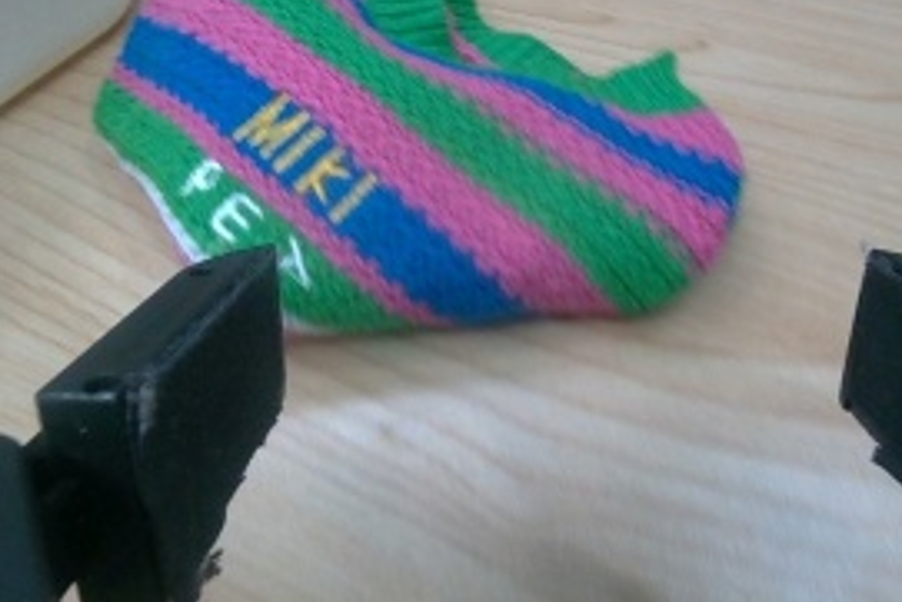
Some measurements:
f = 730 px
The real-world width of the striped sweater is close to 153 mm.
